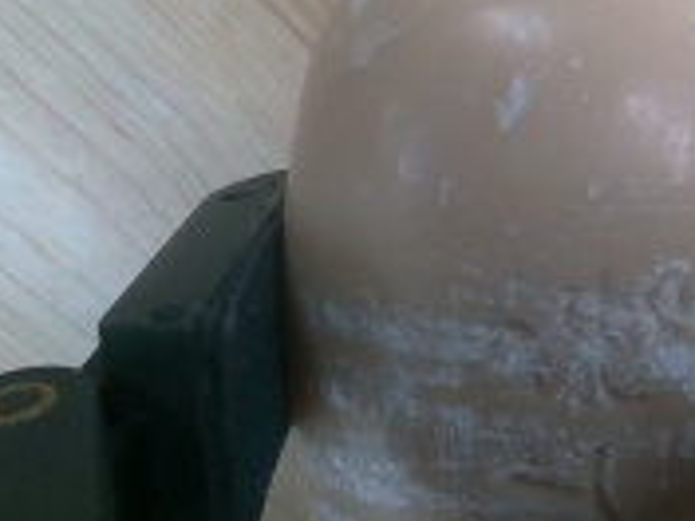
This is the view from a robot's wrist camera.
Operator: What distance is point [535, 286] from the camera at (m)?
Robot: About 0.067 meters.
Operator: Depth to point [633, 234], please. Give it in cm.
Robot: About 6.4 centimeters.
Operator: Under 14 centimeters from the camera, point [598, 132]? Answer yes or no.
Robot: Yes.
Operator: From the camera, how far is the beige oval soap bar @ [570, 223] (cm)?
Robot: About 6.5 centimeters.
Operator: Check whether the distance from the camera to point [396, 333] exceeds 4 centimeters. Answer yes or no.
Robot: Yes.
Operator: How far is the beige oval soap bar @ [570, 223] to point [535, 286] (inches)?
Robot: About 0.2 inches.
